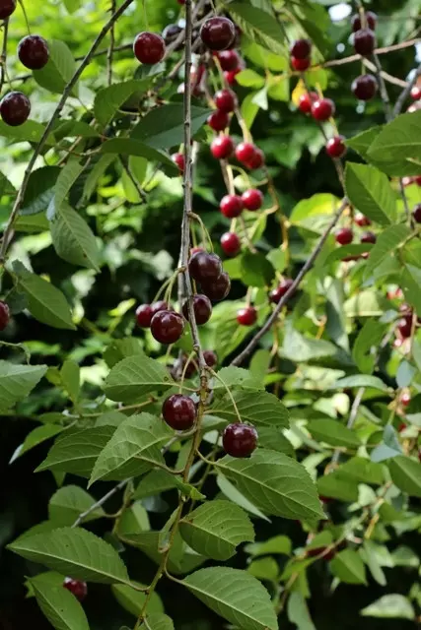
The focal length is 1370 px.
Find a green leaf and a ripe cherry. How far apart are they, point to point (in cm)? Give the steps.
Green leaf: pixel (74, 554), depth ≈ 76.2 cm
Ripe cherry: pixel (179, 411), depth ≈ 74.2 cm
Offset across the image ≈ 10.0 cm
Depth offset = 76.2 - 74.2 = 2.0 cm
Total distance = √(offset across the image² + depth offset²) = √(10.0² + 2.0²) = 10.2 cm
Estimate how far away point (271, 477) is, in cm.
75.6
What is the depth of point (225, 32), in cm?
90.9
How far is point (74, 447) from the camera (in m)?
0.799
